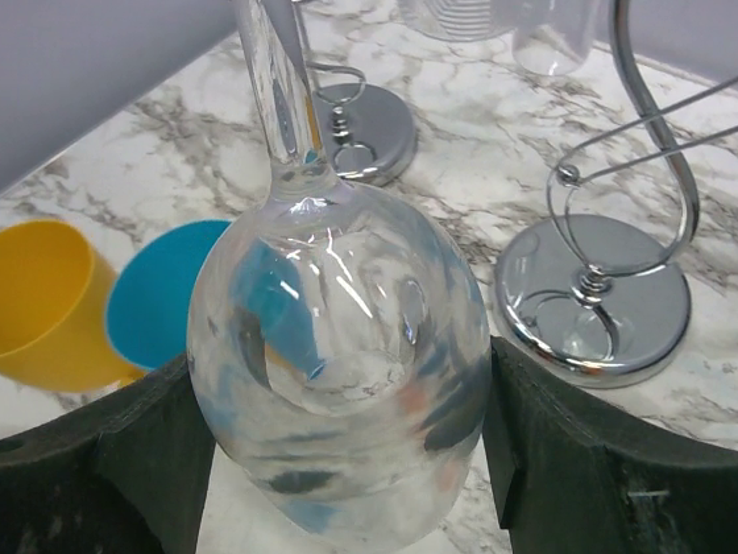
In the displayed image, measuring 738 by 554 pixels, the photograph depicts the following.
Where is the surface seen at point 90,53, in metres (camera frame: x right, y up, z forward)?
(-0.322, 0.258, 0.599)

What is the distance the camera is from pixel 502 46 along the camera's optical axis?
0.58 meters

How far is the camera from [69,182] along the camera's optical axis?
0.55 meters

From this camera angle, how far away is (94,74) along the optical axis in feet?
2.02

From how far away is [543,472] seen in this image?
0.10 m

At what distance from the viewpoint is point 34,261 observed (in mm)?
297

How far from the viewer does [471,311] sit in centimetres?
10.1

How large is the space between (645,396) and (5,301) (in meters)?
0.41

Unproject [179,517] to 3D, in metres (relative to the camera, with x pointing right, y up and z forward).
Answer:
(-0.039, -0.050, 0.107)

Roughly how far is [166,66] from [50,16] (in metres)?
0.15

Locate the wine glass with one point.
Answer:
(336, 399)

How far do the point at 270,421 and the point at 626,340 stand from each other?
337 millimetres

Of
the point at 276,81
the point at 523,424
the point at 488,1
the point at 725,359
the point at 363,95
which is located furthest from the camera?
the point at 363,95

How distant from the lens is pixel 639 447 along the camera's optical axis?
0.07 m

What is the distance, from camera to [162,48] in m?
0.66

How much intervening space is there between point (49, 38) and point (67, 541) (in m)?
0.65

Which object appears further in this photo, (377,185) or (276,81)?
(377,185)

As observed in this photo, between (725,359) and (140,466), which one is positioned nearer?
(140,466)
